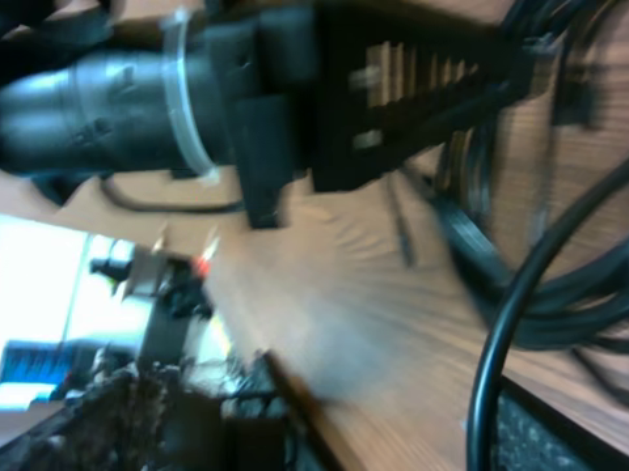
far object pixel column 220, row 102 vs pixel column 151, row 344: pixel column 151, row 344
which farther pixel column 305, row 90 or pixel column 355, row 196: pixel column 355, row 196
farther of pixel column 264, row 161 and pixel column 354, row 268: pixel column 354, row 268
pixel column 431, row 143 range from camera: 149 millimetres
real distance pixel column 355, row 196 to pixel column 354, row 268: 82 millimetres
